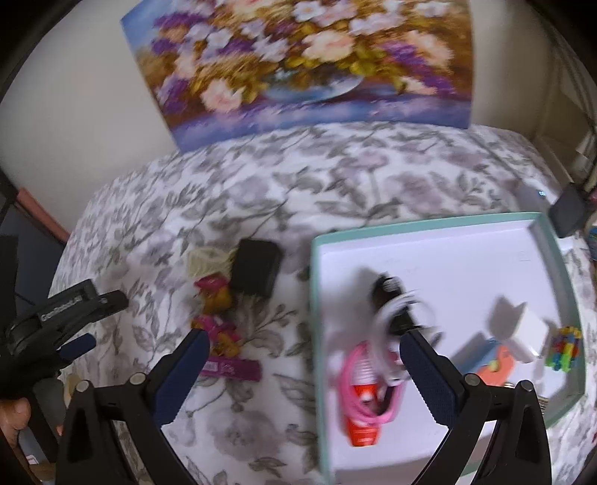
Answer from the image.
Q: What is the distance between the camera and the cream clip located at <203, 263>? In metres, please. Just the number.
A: 0.204
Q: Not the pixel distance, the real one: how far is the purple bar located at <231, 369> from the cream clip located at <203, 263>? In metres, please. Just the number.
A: 0.103
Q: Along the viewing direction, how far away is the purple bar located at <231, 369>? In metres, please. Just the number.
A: 0.185
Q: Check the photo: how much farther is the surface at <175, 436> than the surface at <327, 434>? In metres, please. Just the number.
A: 0.030
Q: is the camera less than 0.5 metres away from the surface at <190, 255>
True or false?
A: true
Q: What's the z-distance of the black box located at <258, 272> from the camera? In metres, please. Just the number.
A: 0.208
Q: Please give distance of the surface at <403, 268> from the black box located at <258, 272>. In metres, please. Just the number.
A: 0.136
